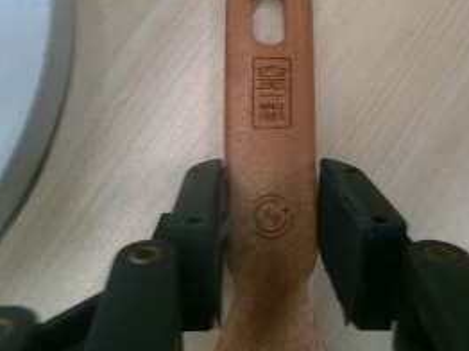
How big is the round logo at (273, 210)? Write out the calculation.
Real size ~ 1.0 cm
Opposite edges: (273, 194), (273, 237)
Size in pixels = 237 - 194 = 43 px
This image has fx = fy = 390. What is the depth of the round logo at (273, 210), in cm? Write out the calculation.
Distance from the camera = focal length * real size / size in pixels = 390 * 1.0 / 43 = 9.1 cm
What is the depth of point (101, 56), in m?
0.117
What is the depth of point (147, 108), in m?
0.116
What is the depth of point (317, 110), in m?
0.116
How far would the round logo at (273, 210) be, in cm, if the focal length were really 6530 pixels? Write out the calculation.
Distance from the camera = focal length * real size / size in pixels = 6530 * 1.0 / 43 = 151.9 cm
